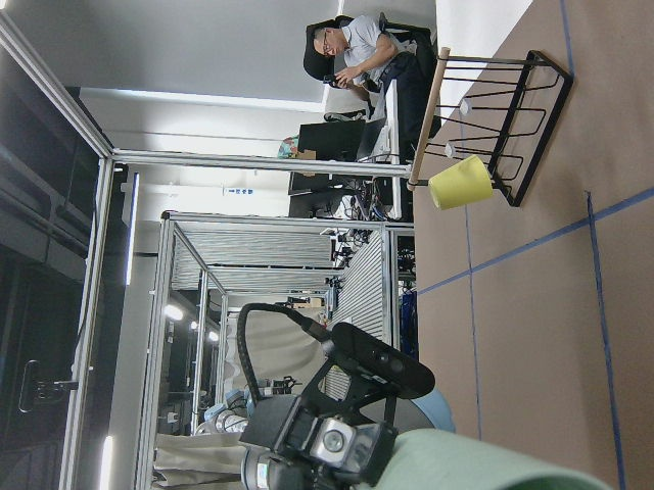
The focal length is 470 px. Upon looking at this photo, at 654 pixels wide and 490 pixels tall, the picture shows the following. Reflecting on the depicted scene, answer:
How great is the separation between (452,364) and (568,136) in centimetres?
61.3

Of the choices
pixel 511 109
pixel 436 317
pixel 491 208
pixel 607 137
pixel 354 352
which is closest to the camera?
pixel 354 352

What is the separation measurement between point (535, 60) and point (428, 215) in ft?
1.952

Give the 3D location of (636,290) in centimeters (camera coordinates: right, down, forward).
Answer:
(35.2, 5.4, 53.9)

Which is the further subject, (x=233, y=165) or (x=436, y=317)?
(x=233, y=165)

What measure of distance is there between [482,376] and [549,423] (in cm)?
23.5

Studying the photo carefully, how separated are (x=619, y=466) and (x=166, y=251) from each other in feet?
5.827

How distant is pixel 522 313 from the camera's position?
79.0 cm

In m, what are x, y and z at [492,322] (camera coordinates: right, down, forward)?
(0.313, 0.150, 0.902)

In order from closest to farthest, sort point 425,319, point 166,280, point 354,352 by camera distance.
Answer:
point 354,352 < point 425,319 < point 166,280

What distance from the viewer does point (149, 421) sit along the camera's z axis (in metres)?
1.782

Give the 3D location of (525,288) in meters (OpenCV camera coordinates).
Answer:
(0.326, 0.074, 0.781)

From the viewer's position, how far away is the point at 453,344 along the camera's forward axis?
1.098 metres

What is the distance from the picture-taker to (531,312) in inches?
29.95

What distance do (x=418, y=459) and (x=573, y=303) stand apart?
0.552 metres

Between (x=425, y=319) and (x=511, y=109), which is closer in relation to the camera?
(x=511, y=109)

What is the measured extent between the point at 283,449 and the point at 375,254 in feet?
6.245

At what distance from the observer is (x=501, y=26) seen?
1124 millimetres

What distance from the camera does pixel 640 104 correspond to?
1.772 feet

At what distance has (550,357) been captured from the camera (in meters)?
0.705

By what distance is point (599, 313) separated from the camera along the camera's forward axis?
599mm

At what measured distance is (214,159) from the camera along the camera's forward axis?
1368 millimetres

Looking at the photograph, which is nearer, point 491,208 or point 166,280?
point 491,208
